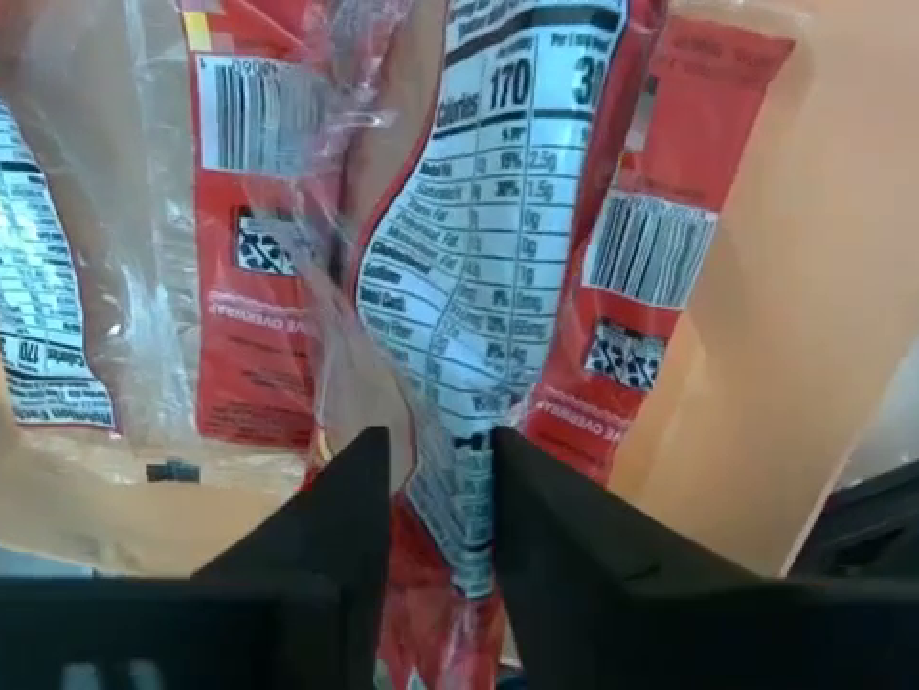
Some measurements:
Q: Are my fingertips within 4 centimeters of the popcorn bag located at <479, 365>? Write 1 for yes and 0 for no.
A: 1
